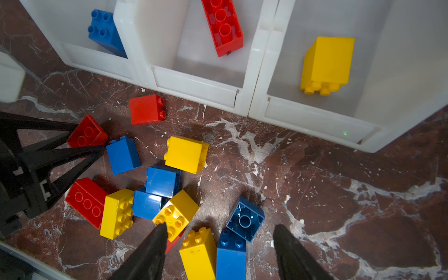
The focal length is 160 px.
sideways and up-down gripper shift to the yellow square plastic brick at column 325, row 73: right 10.2 centimetres; up 7.4 centimetres
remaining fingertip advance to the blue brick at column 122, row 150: 12.1 centimetres
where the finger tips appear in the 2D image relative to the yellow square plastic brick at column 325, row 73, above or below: below
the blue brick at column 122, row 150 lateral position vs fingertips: left 12.5 centimetres
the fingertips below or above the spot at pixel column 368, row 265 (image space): above
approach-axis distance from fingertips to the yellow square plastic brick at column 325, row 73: 9.5 centimetres
